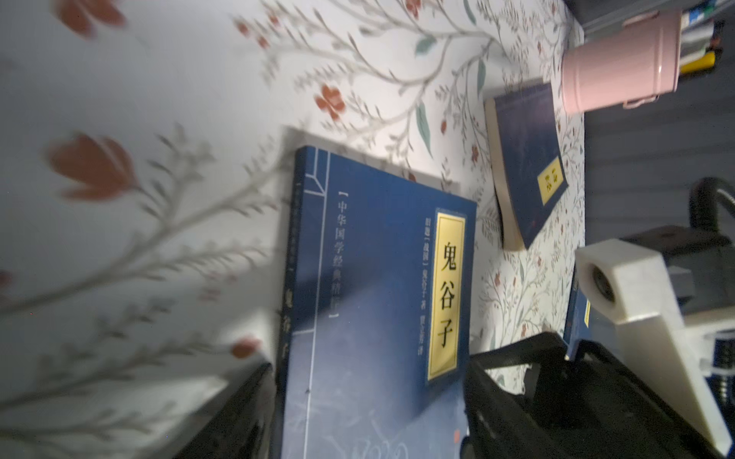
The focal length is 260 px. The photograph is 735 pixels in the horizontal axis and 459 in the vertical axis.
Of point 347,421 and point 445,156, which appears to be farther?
point 445,156

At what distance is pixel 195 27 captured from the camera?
0.256 ft

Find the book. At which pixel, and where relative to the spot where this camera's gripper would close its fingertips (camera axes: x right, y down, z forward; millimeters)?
(369, 278), offset (1, -30, 17)

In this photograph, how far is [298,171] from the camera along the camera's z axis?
3.83 inches

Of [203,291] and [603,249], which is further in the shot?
[603,249]

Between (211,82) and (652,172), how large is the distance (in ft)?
2.38

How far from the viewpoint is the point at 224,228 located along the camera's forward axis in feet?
0.28

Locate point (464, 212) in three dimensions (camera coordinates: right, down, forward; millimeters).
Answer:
(60, -10, 160)

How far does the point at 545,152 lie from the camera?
0.30 m

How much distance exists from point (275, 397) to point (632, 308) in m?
0.15

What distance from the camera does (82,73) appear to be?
0.06 meters

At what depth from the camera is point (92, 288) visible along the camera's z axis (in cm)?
6.5

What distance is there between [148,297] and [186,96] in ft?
0.18

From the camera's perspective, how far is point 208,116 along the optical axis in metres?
0.08

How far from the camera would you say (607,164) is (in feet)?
1.76

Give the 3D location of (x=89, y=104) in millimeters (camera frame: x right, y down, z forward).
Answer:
(-69, -29, 64)

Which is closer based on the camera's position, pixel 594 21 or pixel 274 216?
pixel 274 216

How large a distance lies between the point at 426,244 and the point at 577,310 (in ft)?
1.68
